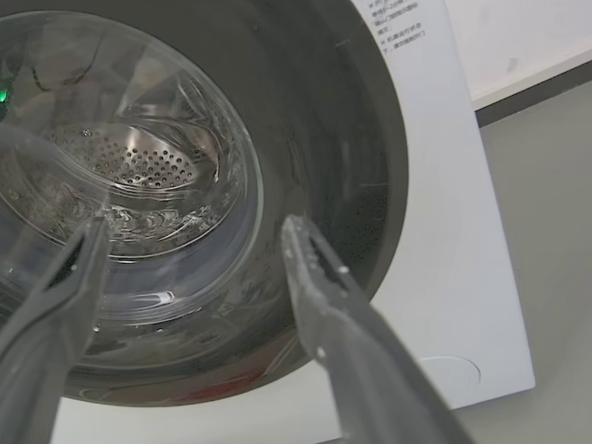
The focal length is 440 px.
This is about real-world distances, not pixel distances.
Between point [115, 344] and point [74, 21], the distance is 0.315 metres.
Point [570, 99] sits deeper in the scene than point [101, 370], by 0.453 metres.
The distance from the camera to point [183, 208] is 0.417 metres.
